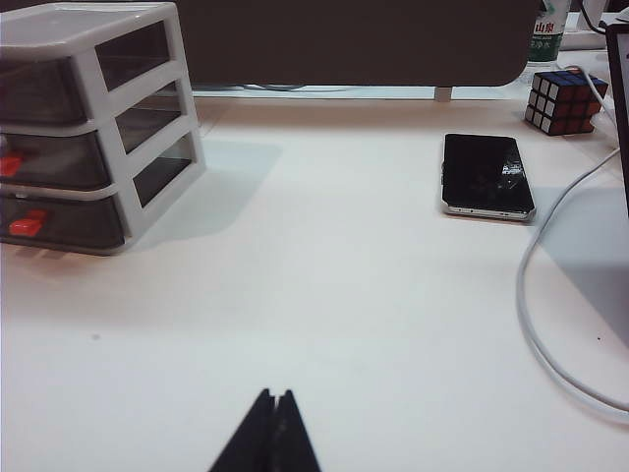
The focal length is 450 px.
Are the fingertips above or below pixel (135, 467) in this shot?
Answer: above
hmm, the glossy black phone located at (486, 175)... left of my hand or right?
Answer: right
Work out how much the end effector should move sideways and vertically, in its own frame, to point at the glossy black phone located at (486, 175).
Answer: 162 mm right, then 95 mm down
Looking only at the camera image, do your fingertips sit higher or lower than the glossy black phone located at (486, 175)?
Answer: lower
